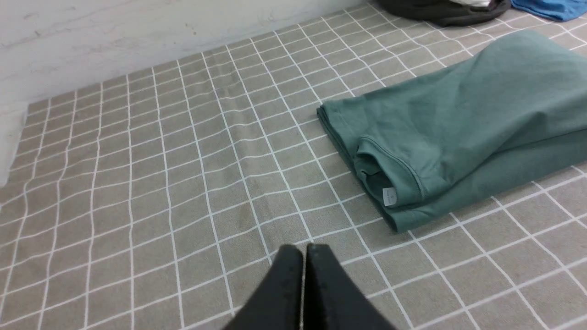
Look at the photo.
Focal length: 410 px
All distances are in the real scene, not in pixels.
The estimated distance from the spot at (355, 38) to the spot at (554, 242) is 0.451 metres.
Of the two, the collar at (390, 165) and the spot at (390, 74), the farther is the spot at (390, 74).
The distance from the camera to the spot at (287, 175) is 0.498 metres.
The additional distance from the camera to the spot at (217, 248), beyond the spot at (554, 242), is 0.060 metres.
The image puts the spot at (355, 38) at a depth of 0.699 metres.
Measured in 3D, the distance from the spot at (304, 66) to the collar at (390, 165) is 0.297 metres.
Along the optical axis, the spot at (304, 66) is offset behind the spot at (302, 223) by 0.221 metres.
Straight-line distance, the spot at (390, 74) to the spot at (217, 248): 0.355 metres.
